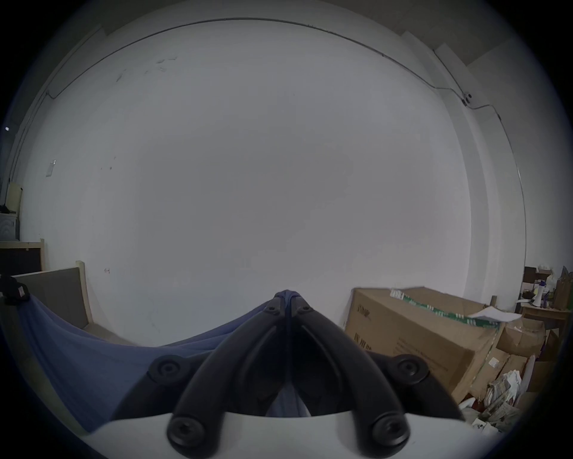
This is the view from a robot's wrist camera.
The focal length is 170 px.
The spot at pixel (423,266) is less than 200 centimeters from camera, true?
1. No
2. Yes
2.
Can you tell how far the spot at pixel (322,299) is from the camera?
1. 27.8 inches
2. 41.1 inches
1.
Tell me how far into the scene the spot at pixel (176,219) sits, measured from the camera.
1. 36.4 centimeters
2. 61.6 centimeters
2.
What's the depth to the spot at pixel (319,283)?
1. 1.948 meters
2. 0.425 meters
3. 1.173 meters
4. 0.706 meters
4.
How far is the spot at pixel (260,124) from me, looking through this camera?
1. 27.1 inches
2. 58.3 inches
1.
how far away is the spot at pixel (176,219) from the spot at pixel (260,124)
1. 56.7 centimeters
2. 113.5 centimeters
1.
